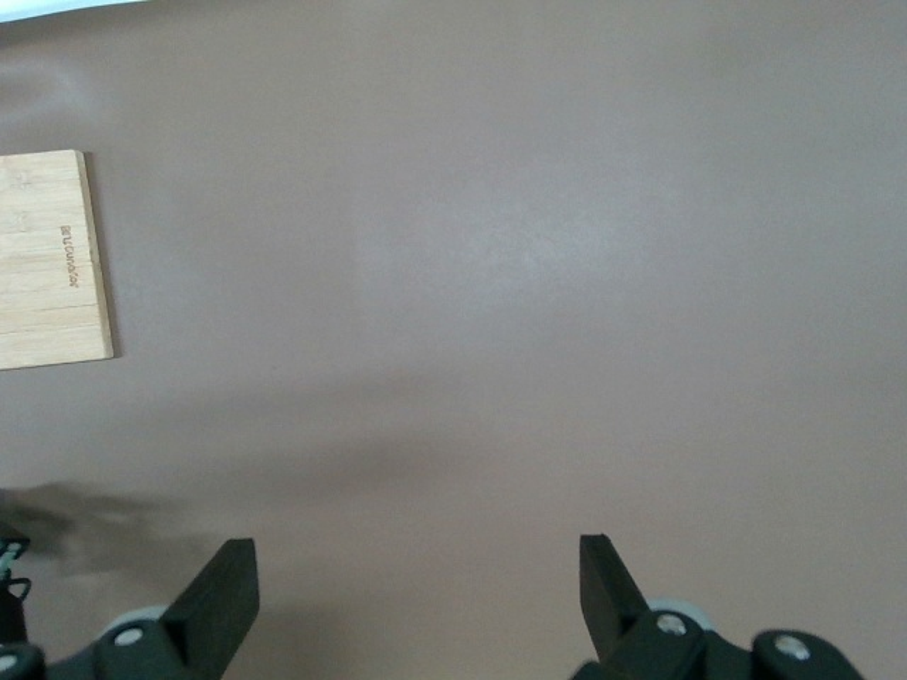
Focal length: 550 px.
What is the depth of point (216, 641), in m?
0.124
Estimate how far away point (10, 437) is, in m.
0.647
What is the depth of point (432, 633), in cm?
67.4
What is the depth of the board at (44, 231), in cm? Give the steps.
Physical size ≈ 23.6 cm
Edge pixels: (37, 153), (57, 363)
Apparent size = √((57 - 37)² + (363 - 153)²) = 211 px
Depth = focal length × physical size / apparent size = 550 × 23.6 / 211 = 61.5 cm
